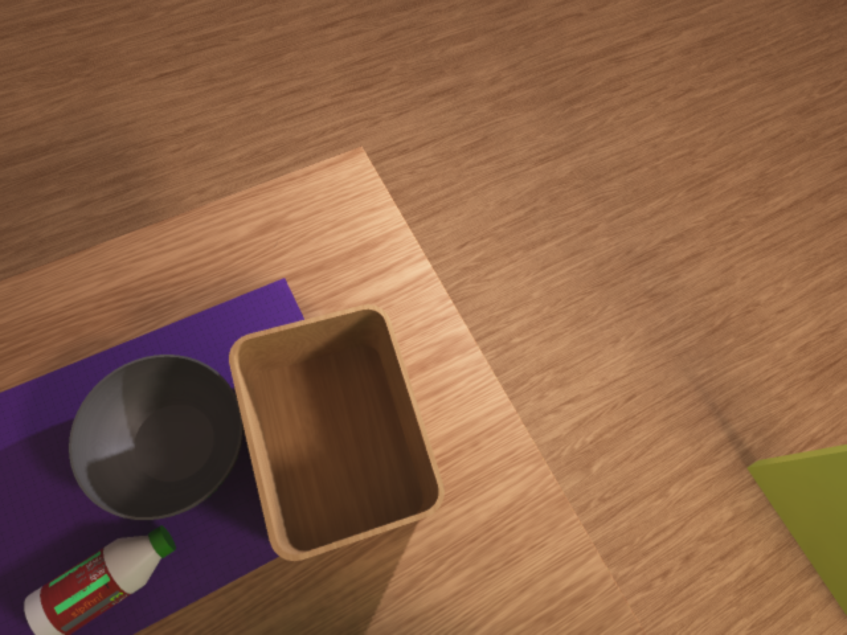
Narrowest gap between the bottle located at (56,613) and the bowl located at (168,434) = 1.5 centimeters
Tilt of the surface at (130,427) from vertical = 52 deg
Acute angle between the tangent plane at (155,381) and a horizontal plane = 52 deg
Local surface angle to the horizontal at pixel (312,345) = 90 deg
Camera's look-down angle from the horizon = 69 deg
